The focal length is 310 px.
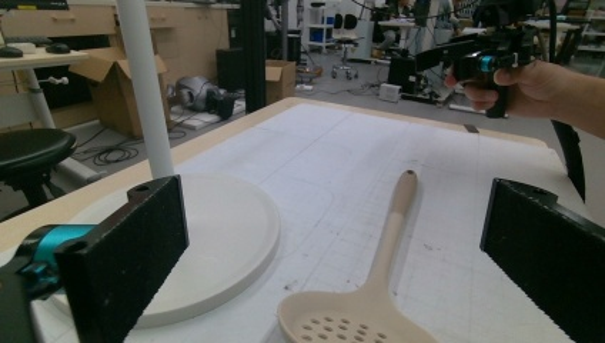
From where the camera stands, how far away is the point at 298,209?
0.35 m

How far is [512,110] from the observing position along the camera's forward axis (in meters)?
0.40

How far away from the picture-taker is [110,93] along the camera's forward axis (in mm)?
2027

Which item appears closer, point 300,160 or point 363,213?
point 363,213

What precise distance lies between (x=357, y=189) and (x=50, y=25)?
8.271 feet

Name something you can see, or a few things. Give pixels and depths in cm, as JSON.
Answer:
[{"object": "spoon", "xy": [371, 285], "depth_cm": 25.8}]

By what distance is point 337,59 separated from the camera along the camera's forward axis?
4406 mm

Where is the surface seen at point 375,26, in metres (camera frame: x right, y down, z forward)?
(0.963, -1.905, 4.055)

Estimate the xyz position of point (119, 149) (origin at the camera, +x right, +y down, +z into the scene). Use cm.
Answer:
(-115.3, -13.9, 193.6)

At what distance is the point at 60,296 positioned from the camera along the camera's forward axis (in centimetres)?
22.4

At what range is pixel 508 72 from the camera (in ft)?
1.15

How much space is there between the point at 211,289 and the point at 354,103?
279.6cm

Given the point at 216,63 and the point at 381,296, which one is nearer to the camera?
the point at 381,296

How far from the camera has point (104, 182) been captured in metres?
0.42

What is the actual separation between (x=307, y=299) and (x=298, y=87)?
3216mm

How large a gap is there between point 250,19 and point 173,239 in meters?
1.48

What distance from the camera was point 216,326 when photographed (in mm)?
221

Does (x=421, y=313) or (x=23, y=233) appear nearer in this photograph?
(x=421, y=313)
